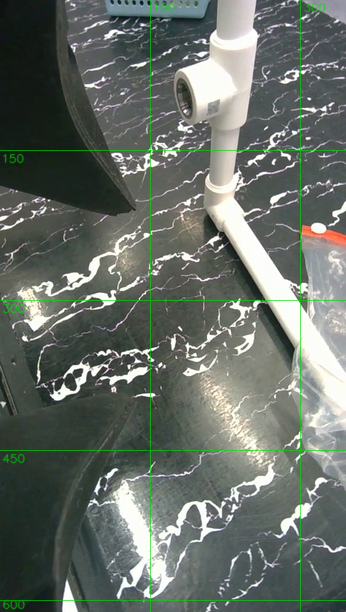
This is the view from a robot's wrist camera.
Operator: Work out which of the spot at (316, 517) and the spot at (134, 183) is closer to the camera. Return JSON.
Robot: {"result": "spot at (316, 517)"}
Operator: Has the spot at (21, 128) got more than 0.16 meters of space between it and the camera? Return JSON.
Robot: {"result": false}
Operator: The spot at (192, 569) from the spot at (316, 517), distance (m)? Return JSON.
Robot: {"result_m": 0.102}
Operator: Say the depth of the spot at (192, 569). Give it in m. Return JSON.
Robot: {"result_m": 0.229}
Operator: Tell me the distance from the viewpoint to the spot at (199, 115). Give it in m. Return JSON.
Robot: {"result_m": 0.241}
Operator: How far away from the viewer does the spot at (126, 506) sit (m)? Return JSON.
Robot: {"result_m": 0.250}
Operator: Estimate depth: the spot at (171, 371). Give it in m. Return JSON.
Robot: {"result_m": 0.296}
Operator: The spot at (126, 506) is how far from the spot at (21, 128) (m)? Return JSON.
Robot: {"result_m": 0.268}
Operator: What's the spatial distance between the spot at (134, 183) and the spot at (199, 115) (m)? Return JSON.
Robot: {"result_m": 0.182}
